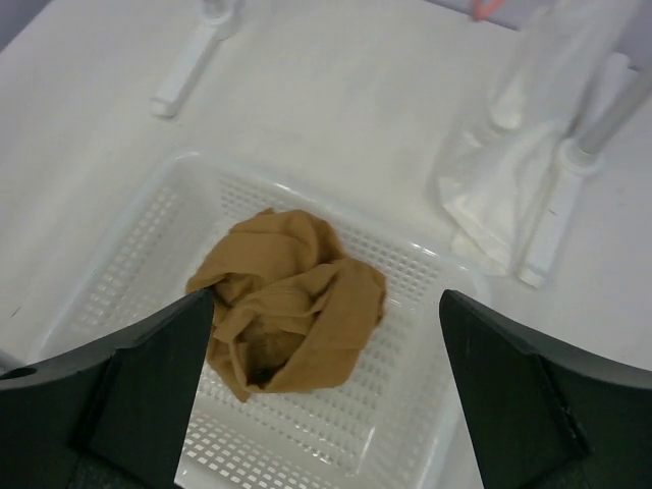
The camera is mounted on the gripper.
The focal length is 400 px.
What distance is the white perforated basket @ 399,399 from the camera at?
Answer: Approximately 417 mm.
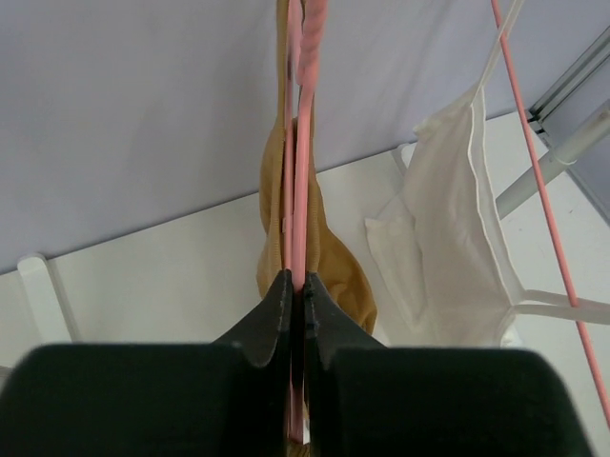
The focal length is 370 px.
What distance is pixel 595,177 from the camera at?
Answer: Approximately 690 mm.
